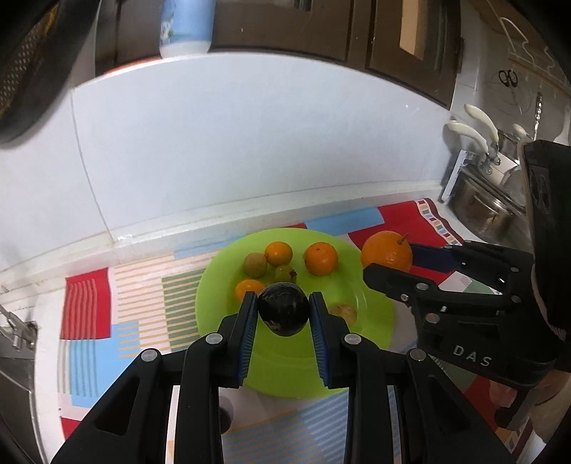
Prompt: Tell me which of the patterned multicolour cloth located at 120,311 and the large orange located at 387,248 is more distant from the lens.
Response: Of the patterned multicolour cloth located at 120,311 and the large orange located at 387,248, the one sitting further away is the patterned multicolour cloth.

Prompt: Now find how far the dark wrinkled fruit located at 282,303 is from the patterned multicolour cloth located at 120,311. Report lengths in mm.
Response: A straight line from the patterned multicolour cloth located at 120,311 to the dark wrinkled fruit located at 282,303 would be 220 mm long.

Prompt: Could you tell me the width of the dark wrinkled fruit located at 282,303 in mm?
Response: The dark wrinkled fruit located at 282,303 is roughly 25 mm across.

